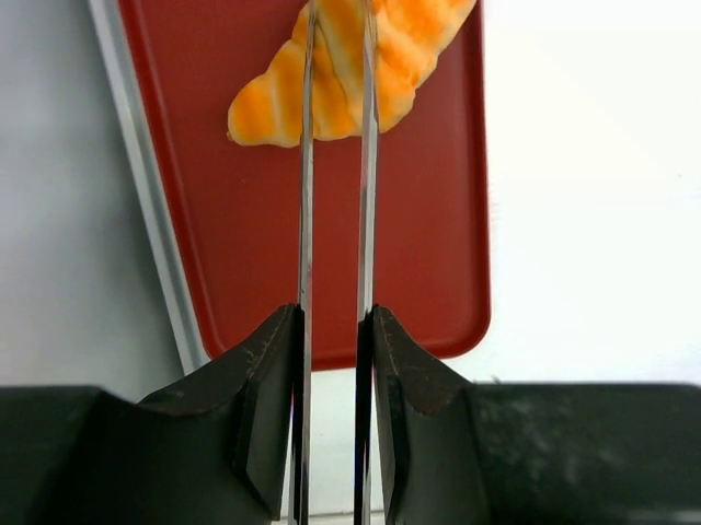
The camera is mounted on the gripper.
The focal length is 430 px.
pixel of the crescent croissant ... x=411, y=49
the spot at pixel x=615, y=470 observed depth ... 3.0 cm
